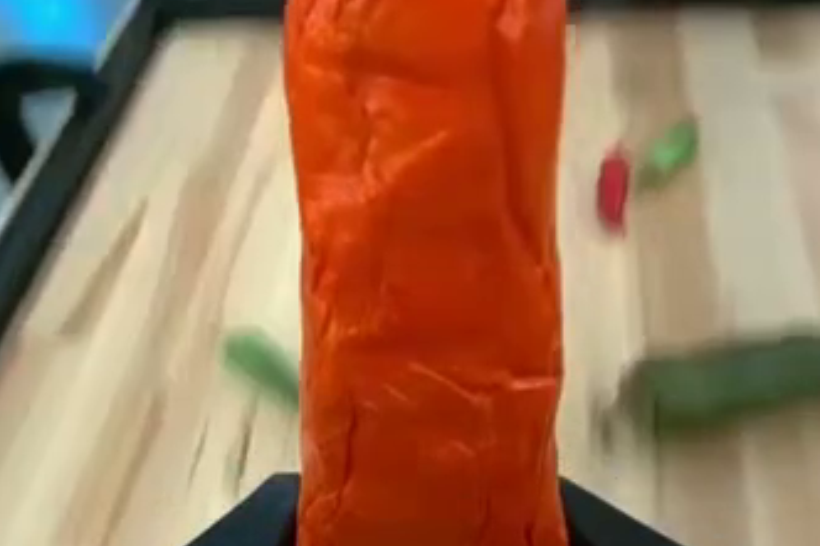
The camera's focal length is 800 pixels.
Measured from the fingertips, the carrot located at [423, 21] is 6.4 centimeters away.
